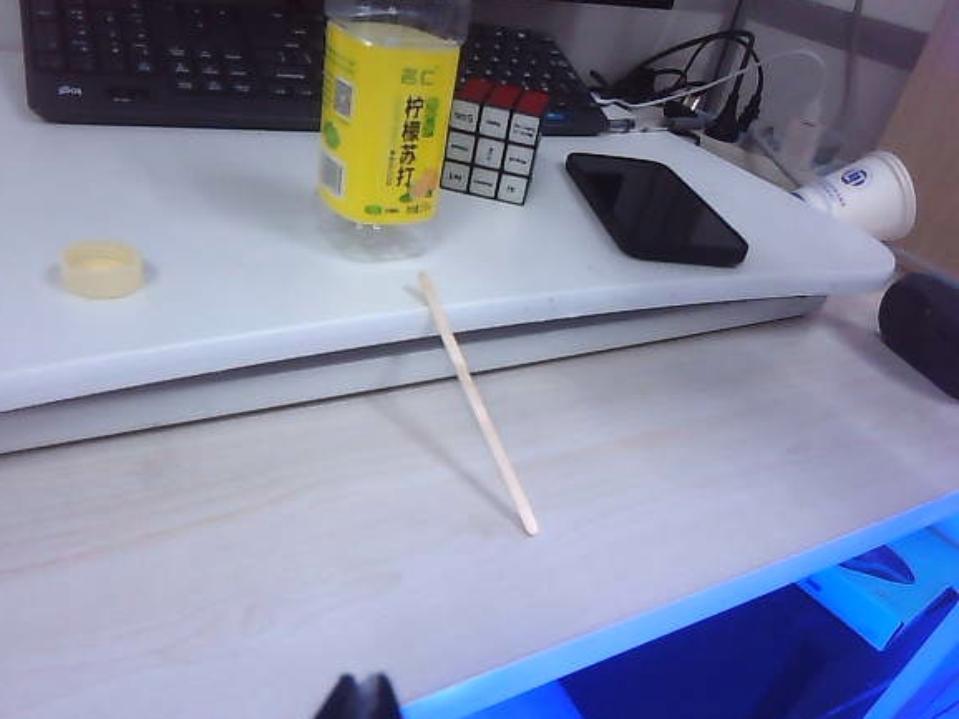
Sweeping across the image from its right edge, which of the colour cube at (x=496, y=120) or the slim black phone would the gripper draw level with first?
the slim black phone
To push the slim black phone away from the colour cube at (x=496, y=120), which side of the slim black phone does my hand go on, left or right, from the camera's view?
left
